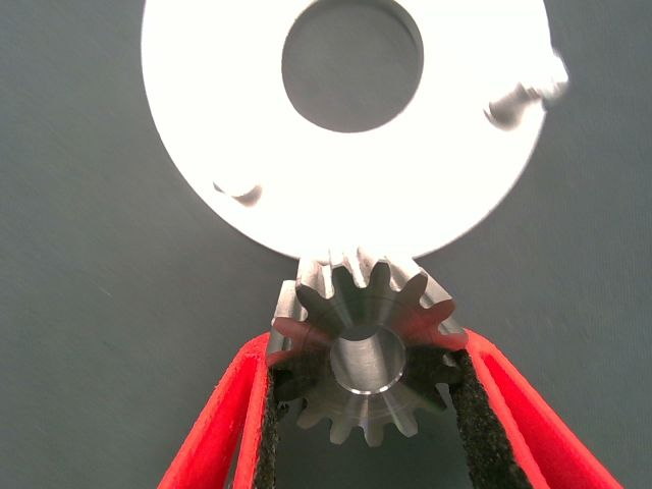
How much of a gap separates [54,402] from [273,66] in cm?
14.3

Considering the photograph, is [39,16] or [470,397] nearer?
[470,397]

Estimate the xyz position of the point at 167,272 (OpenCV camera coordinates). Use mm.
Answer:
(-58, 7, 140)

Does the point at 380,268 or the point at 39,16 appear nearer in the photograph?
the point at 380,268

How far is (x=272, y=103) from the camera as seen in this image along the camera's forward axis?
13.4 cm

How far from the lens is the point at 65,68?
0.432ft

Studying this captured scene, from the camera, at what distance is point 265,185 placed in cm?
13.6

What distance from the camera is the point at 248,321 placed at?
0.14 m

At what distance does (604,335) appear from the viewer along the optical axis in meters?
0.15

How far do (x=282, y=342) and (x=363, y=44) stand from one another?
11.1cm

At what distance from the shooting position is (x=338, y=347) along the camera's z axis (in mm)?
89

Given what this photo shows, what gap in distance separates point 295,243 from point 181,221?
0.04 meters

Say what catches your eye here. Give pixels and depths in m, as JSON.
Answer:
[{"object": "gear", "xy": [364, 351], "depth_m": 0.090}, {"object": "disc", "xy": [243, 132], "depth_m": 0.134}]

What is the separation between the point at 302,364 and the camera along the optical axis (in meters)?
0.08

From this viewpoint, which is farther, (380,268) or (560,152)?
(560,152)

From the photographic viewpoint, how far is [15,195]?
0.13 metres

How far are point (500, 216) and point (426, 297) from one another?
8.2 cm

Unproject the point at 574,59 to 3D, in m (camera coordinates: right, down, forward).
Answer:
(0.089, -0.070, 0.141)
